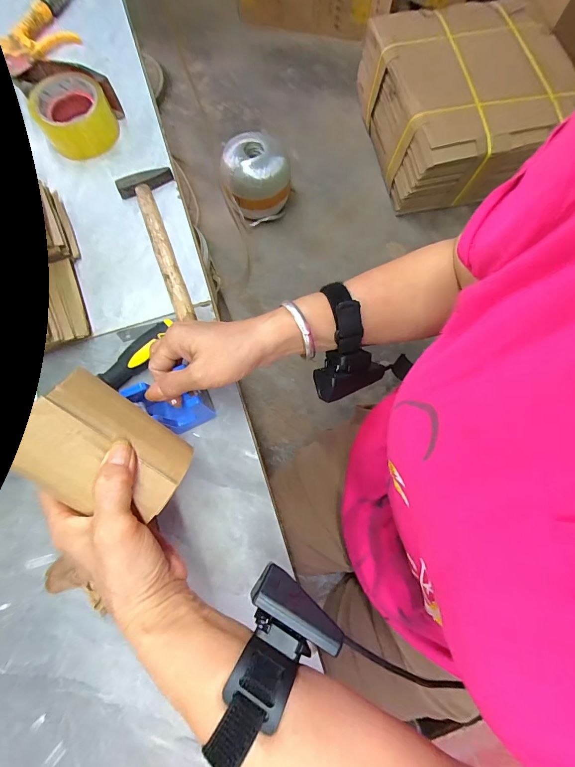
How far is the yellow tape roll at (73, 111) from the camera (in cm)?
48.3
